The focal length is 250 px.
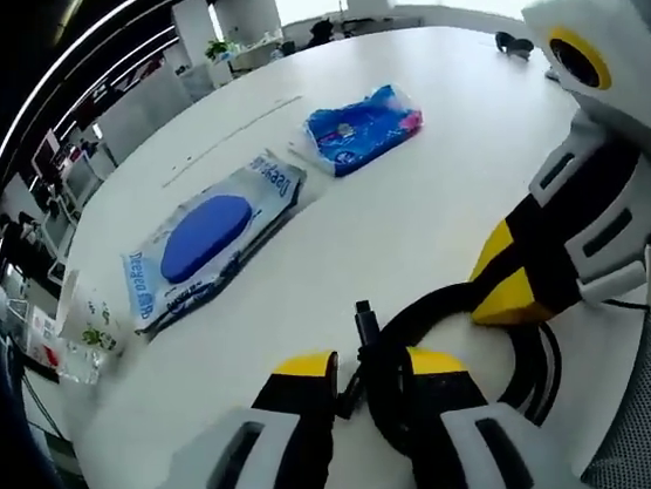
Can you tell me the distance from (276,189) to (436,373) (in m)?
0.192

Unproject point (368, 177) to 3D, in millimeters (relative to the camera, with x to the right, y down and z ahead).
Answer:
(38, -61, 218)

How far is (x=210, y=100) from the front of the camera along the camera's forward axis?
2.122 ft

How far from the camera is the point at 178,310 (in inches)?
7.03

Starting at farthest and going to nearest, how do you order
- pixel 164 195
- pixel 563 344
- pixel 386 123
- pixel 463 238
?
pixel 164 195 → pixel 386 123 → pixel 463 238 → pixel 563 344

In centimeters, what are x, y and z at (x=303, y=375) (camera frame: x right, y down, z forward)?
(-0.9, 4.9, 8.4)

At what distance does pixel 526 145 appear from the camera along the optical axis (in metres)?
0.198

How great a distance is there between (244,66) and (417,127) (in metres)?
4.925

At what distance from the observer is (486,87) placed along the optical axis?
1.000 feet

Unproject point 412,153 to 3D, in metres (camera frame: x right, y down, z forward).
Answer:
(0.085, -0.092, 0.226)

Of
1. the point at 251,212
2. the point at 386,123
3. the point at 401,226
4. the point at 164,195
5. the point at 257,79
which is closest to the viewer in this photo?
the point at 401,226

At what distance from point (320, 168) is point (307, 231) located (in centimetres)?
8.1

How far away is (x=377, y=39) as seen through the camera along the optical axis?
0.730 meters

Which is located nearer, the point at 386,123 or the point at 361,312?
the point at 361,312

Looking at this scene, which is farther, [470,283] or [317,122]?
[317,122]

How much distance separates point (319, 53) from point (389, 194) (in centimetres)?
81.3

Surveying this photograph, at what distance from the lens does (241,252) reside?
192 mm

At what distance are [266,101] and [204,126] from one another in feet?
0.518

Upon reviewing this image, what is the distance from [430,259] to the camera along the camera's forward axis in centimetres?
15.6

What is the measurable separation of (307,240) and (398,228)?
0.230ft

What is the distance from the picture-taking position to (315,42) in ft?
5.986

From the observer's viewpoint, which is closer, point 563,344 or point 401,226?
point 563,344

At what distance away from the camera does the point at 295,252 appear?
0.189m
